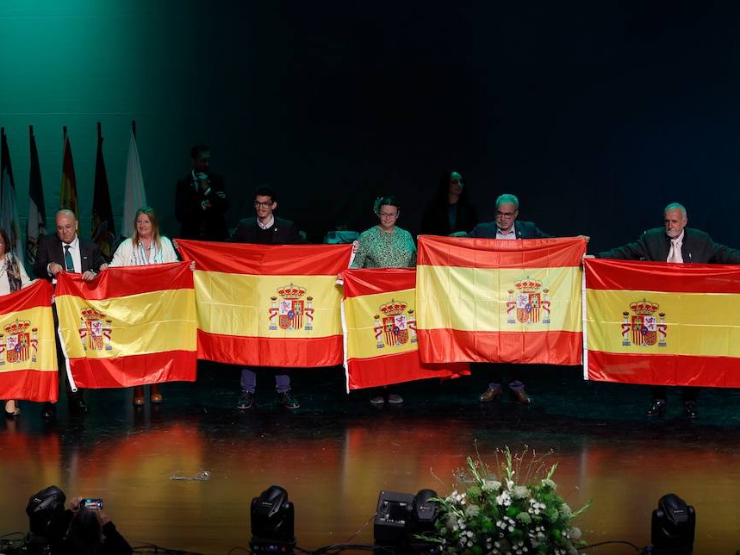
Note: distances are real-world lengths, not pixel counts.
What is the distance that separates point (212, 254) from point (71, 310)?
110cm

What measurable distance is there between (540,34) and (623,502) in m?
6.72

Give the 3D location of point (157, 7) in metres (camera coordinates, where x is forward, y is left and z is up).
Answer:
(11.87, 2.29, 2.90)

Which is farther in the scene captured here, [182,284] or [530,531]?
[182,284]

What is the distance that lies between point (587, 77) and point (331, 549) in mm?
7574

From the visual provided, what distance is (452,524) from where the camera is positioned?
5.13 meters

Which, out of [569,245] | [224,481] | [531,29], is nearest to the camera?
[224,481]

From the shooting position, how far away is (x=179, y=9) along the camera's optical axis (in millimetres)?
11821

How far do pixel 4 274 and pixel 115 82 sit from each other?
4.55 metres

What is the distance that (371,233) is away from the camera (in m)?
8.34

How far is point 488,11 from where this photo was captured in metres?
11.5

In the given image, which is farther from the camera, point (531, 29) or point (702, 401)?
point (531, 29)

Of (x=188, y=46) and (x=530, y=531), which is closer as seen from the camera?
(x=530, y=531)

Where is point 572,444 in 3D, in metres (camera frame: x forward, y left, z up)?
(7.23, -1.34, -1.11)

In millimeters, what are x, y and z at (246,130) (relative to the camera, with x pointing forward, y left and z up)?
(11899, 1333, 1588)

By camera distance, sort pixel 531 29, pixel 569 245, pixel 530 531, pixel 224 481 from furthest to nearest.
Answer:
pixel 531 29
pixel 569 245
pixel 224 481
pixel 530 531

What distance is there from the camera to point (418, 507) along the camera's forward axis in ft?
17.4

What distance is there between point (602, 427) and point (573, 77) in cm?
512

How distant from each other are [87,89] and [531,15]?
4.90 metres

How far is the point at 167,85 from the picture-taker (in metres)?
12.0

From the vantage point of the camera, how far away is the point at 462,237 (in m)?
8.16

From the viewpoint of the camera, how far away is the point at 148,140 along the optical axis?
39.6 feet

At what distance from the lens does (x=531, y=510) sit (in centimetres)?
511
